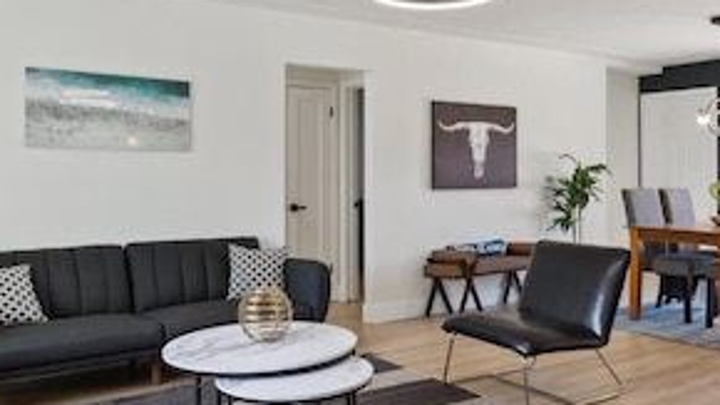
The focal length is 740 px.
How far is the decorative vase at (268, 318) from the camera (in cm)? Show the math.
Edge pixels: (265, 286), (265, 342)
Real size ≈ 24.0 cm
Size in pixels = 342 − 286 = 56 px
Distance from the camera = focal length × real size / size in pixels = 740 × 24.0 / 56 = 317.1 cm
